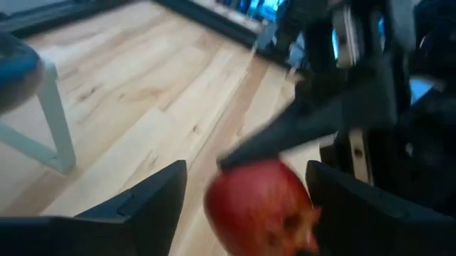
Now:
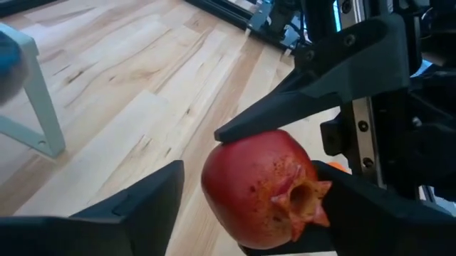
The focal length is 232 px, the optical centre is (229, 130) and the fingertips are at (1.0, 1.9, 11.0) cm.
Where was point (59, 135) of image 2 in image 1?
[70, 151]
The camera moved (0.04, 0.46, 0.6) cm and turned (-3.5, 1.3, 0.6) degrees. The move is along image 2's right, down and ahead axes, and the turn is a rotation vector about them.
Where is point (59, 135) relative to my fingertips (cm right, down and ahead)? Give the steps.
Same point in image 1: (70, 151)
Lens distortion: small
Without the rotation = (70, 151) rotated by (3.5, -1.3, -0.6) degrees = (63, 139)
Parallax in x = 63 - 59 = 4 px, too small to triangulate
Depth ~ 22.2 cm
Right of the camera ~ -16.5 cm
Down from the camera ~ 0.5 cm
From the fingertips = (right, down, depth) - fingertips = (-16.5, 0.5, 22.2) - (1.0, 1.9, 11.0) = (-17.5, -1.4, 11.2) cm
Between the fingers? no
